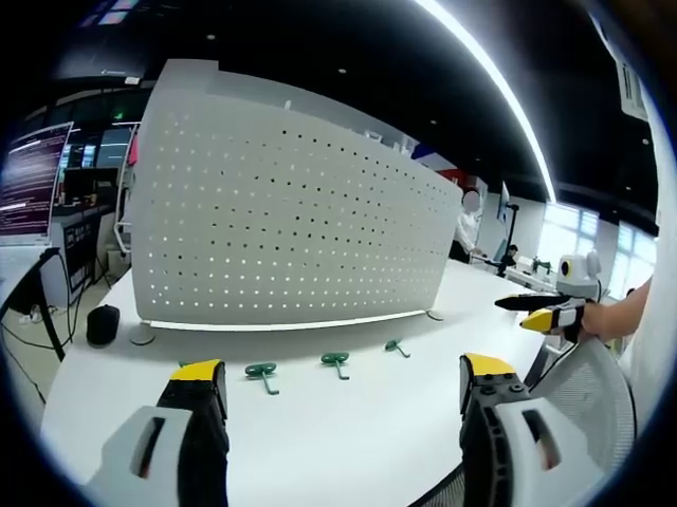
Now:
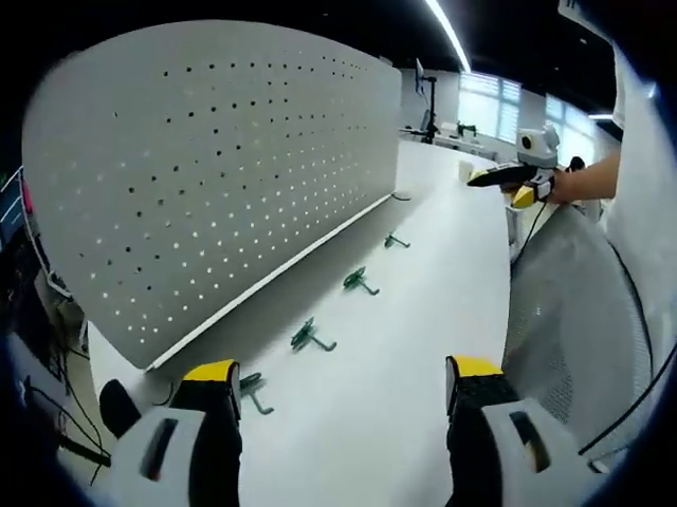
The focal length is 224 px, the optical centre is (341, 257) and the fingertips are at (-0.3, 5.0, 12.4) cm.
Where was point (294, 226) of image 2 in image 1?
[322, 298]
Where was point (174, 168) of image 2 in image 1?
[249, 210]
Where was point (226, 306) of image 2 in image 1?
[224, 326]
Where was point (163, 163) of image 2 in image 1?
[244, 203]
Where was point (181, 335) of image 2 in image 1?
[182, 320]
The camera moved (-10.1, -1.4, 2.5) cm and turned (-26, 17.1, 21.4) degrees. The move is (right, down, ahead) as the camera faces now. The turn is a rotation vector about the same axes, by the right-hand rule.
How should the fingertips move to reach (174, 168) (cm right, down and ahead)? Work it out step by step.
Same point in image 1: (249, 210)
Lens distortion: too large to triangulate
Depth by eye ≈ 16.0 cm
Right of the camera ≈ -16.3 cm
Down from the camera ≈ -8.7 cm
Offset = (right, down, depth) - fingertips = (-16.3, -8.7, 16.0) - (-0.3, 5.0, 12.4) = (-16.0, -13.7, 3.6) cm
Would closing now pinch that exact spot? no
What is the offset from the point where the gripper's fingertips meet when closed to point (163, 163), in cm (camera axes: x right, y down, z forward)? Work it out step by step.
Same point in image 1: (244, 203)
Lens distortion: too large to triangulate
Depth by eye ≈ 14.8 cm
Right of the camera ≈ -17.0 cm
Down from the camera ≈ -9.0 cm
Offset = (right, down, depth) - fingertips = (-17.0, -9.0, 14.8) - (-0.3, 5.0, 12.4) = (-16.7, -14.0, 2.4) cm
Would closing now pinch that exact spot? no
